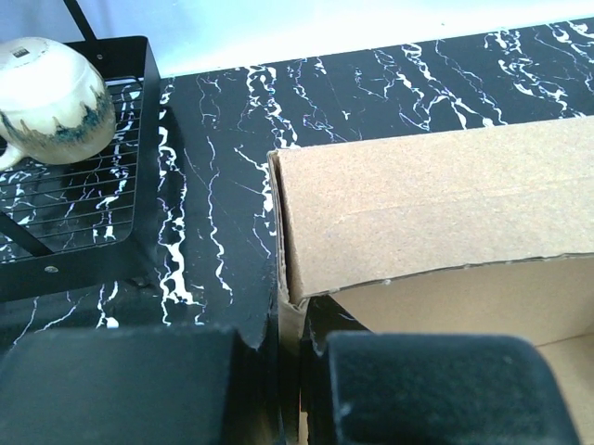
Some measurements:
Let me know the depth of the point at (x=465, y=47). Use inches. 19.5 in
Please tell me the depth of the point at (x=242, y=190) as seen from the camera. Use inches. 14.0 in
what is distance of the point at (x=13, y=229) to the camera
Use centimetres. 21.8 cm
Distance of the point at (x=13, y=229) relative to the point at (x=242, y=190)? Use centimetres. 18.6 cm
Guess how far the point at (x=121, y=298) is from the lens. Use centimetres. 29.3 cm
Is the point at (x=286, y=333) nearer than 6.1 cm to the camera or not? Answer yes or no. No
